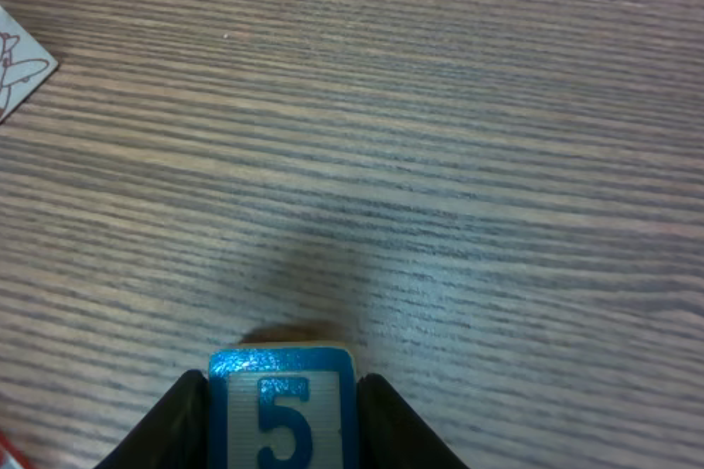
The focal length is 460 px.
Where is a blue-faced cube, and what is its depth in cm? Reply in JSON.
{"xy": [282, 416], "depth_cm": 8.2}
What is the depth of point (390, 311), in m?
0.125
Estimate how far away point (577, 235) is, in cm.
12.6
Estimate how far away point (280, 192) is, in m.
0.133
